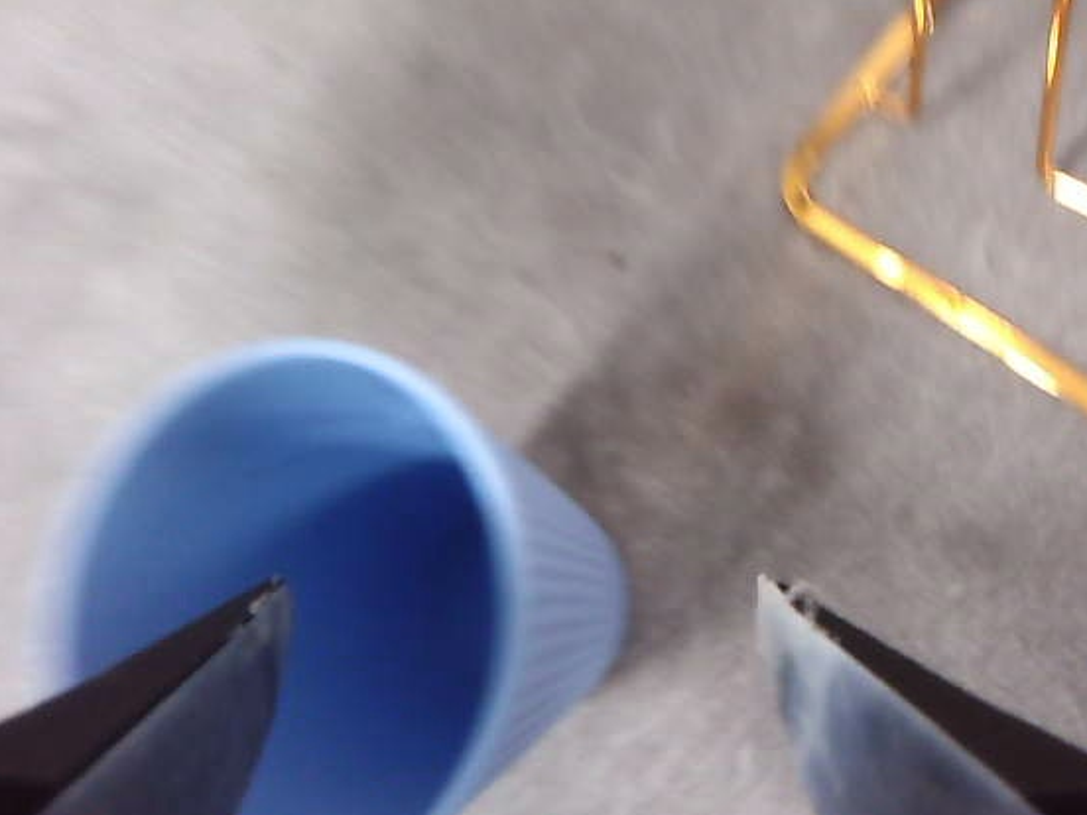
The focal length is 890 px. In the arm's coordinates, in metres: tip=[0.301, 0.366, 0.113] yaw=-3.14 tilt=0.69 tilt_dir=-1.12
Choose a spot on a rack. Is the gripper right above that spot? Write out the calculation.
Rack: pixel (959, 310)
Spot straight below the gripper: (548, 645)
Gap right in the image: about 0.068 m
Gap up in the image: about 0.078 m
Image right, in the arm's axes = (cos(yaw), sin(yaw)) = (cos(-3.14), sin(-3.14)) = (-1.000, -0.002)
Image up, in the arm's axes = (-sin(yaw), cos(yaw)) = (0.002, -1.000)
Move = gap right * image right + gap up * image up = 0.068 * (-1.000, -0.002) + 0.078 * (0.002, -1.000) = (-0.068, -0.078) m
New position = tip + move = (0.301, 0.366) + (-0.068, -0.078) = (0.233, 0.288) m
Length of the move = sqrt((-0.068)^2 + (-0.078)^2) = 0.103 m
Lined up (within 0.02 m)? 0.103 >= 0.02, so no
